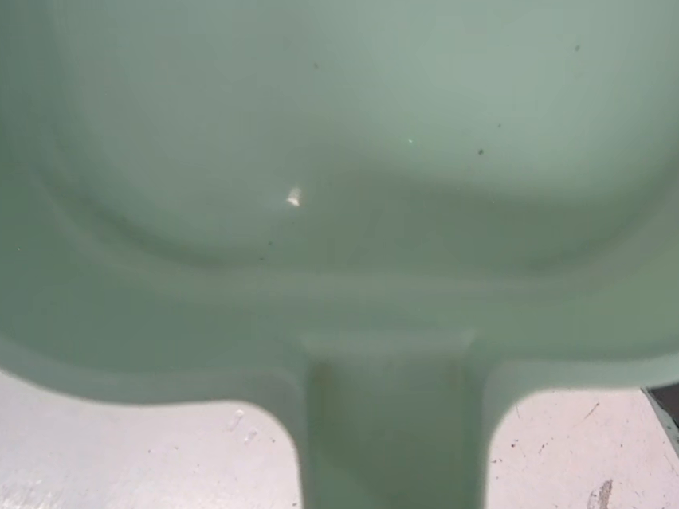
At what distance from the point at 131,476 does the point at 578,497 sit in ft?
0.797

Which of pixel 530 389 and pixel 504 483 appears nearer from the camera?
pixel 530 389

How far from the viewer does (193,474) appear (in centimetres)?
24.1

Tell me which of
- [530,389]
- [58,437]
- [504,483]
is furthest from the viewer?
[504,483]

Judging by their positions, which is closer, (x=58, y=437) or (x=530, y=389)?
(x=530, y=389)

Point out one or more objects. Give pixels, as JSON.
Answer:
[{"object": "dustpan", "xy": [349, 27]}]

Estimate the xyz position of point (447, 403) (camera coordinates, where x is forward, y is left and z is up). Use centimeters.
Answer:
(7.6, -1.6, -2.0)

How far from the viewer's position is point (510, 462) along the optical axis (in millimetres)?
290

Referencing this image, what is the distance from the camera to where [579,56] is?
0.089 metres

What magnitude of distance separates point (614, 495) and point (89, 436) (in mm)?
289

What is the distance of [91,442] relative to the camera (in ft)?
0.752

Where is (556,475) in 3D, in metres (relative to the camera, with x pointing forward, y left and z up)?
(0.300, -0.127, -0.120)

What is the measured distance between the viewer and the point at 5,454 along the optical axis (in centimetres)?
22.0

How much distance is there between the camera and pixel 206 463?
242 millimetres

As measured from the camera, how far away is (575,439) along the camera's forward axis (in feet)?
0.997

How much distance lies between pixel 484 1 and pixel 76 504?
23.1 cm

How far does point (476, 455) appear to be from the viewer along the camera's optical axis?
72 mm
